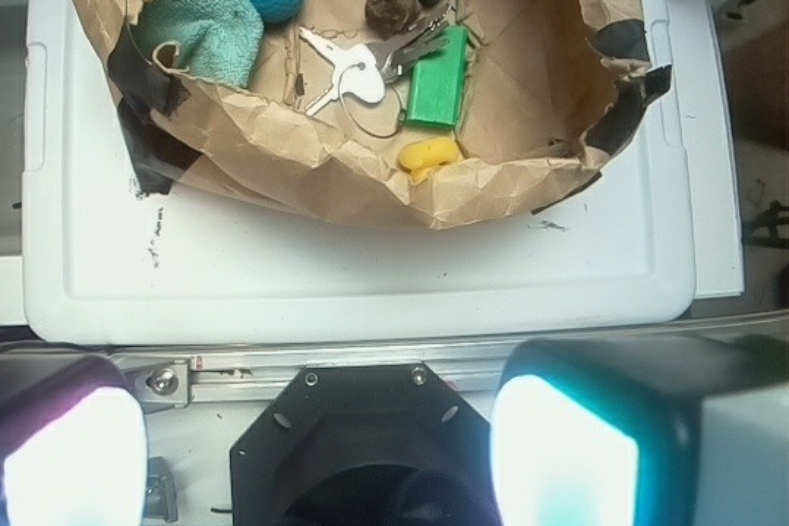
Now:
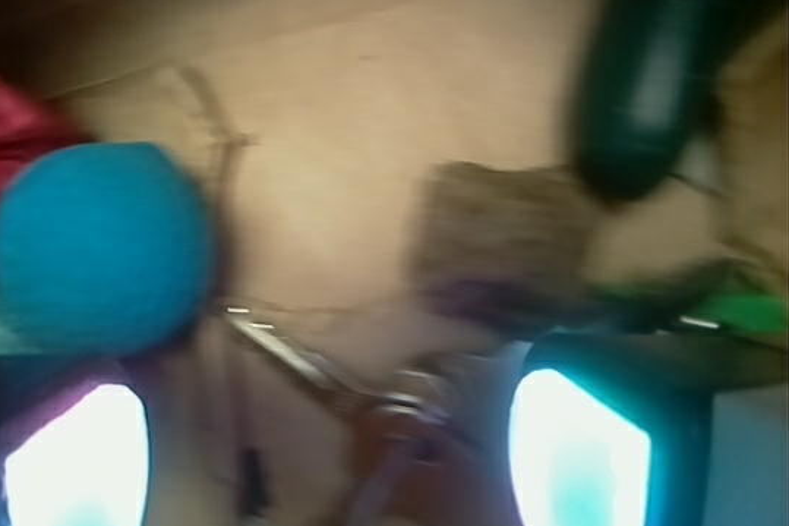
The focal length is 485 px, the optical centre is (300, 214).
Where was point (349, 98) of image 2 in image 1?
out of view
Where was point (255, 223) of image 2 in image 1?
[311, 0]
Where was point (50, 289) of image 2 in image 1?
out of view
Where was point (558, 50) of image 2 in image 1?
out of view
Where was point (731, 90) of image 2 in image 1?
out of view
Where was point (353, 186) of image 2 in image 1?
out of view
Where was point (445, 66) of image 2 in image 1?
out of view
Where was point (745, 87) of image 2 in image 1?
out of view
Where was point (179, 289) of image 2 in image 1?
out of view
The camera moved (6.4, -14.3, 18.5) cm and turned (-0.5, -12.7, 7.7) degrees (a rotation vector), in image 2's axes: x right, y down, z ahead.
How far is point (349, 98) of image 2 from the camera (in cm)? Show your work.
Same point in image 1: out of view, so can't triangulate
Depth by eye ≈ 10.2 cm
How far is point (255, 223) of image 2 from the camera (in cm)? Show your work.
Same point in image 1: (311, 0)
Lens distortion: small
Corrected for the turn = (311, 0) rotated by (0.5, 12.7, -7.7) degrees = (390, -17)
Parallax in y = -17 − 223 = -240 px
Pixels from centre = -17 − 214 = -231 px
Depth = (focal length × move down − pixels from centre × move ahead) / parallax = (485 × (-14.3) − (-231) × 18.5) / (-240) = (-6935.5 − (-4273.5)) / (-240) = -2662 / (-240) = 11.1 cm
